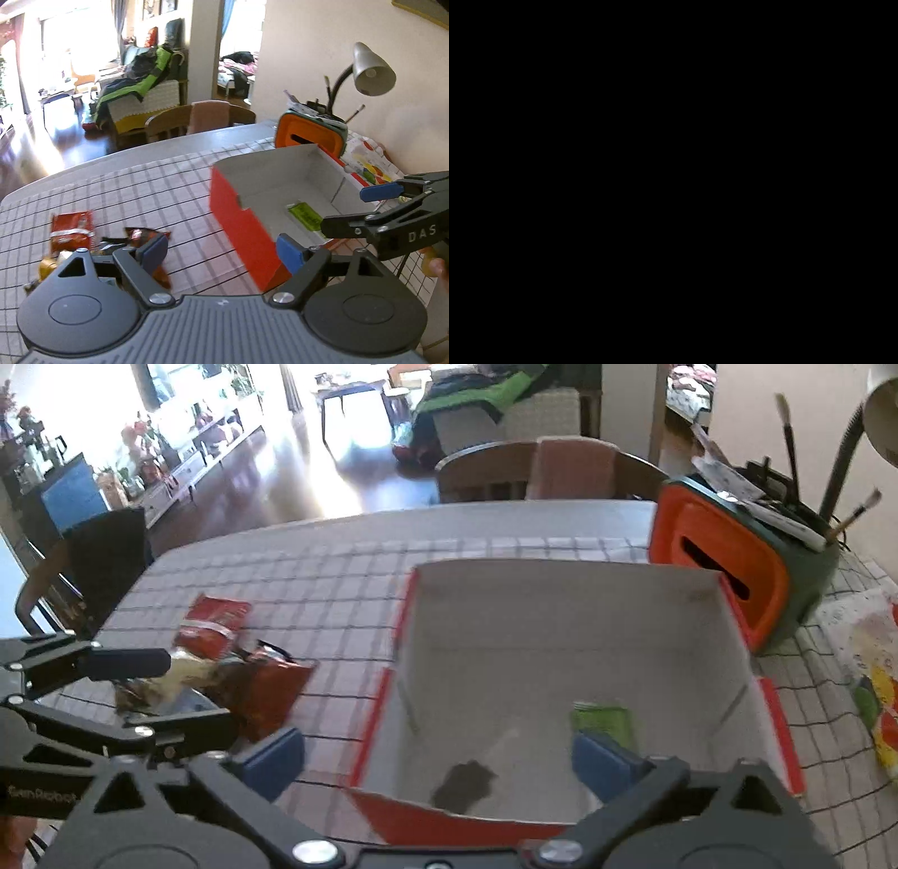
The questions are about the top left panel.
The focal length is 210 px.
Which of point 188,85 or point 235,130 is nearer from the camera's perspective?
point 235,130

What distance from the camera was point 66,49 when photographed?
102.17 inches

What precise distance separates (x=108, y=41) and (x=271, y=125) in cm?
440.6

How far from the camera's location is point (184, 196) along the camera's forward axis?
0.450 metres

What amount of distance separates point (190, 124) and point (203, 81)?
1521 millimetres

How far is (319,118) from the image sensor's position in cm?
46.6

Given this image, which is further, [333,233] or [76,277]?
[333,233]

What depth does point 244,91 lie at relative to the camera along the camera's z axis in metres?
3.278

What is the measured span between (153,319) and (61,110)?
13.318 ft

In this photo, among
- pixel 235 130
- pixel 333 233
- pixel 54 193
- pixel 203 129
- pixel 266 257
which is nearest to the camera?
pixel 333 233

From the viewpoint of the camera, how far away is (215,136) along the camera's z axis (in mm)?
662

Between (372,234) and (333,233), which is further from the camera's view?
(333,233)

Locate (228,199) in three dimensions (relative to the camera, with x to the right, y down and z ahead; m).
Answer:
(0.009, 0.021, 0.335)

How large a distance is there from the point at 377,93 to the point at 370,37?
348 mm

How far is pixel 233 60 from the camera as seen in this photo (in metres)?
3.304

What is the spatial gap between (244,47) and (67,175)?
12.404 feet

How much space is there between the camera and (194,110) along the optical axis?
0.785 metres

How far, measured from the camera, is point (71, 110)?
277.1 centimetres

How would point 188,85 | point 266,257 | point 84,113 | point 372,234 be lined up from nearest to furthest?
point 372,234 < point 266,257 < point 188,85 < point 84,113

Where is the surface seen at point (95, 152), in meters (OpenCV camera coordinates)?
(-1.358, -0.363, 1.928)

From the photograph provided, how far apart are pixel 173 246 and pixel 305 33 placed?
3.560 ft

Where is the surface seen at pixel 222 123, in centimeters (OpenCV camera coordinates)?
(0.1, -26.2, 83.9)

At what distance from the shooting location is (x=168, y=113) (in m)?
0.747
